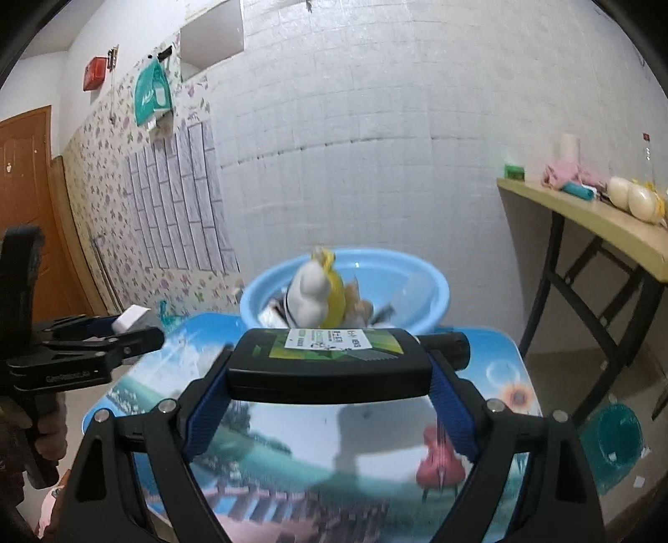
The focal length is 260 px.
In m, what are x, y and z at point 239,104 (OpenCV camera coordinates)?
(-0.293, -0.566, 0.639)

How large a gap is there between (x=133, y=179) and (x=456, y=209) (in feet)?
4.379

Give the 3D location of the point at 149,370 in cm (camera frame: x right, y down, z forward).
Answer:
(-29.1, 14.3, 31.8)

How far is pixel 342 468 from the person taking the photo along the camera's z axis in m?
0.187

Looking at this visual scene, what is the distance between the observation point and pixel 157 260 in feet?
3.456

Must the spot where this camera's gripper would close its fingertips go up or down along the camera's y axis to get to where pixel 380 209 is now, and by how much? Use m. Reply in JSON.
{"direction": "up", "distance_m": 0.243}

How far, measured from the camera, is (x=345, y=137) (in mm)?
634

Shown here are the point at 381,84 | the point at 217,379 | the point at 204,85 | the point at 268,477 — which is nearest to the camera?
the point at 217,379

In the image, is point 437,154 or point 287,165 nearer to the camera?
point 437,154

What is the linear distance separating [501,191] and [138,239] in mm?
1542

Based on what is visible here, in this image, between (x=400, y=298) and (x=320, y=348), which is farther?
(x=400, y=298)

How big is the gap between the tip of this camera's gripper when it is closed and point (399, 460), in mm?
150

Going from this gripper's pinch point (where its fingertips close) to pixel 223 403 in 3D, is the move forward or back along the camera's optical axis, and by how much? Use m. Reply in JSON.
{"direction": "back", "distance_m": 0.041}

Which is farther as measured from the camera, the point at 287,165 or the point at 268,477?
the point at 287,165

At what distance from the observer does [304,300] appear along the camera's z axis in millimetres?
206

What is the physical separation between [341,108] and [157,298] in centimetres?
129.1

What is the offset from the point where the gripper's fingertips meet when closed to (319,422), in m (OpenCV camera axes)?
(-0.013, 0.110, 0.108)

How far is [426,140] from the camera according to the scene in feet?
1.911

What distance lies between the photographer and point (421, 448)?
0.632ft

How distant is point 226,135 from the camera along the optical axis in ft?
2.299

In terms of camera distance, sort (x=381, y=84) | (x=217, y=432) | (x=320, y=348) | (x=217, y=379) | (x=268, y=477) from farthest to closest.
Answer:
1. (x=381, y=84)
2. (x=217, y=432)
3. (x=268, y=477)
4. (x=320, y=348)
5. (x=217, y=379)

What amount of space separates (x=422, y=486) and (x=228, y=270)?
96.0 cm

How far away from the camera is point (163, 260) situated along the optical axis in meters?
1.042

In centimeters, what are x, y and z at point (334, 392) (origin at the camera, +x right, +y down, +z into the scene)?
(0.1, 4.4, 9.6)

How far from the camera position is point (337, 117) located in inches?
24.07

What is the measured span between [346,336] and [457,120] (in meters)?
0.699

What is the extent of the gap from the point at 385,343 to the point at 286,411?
0.194 m
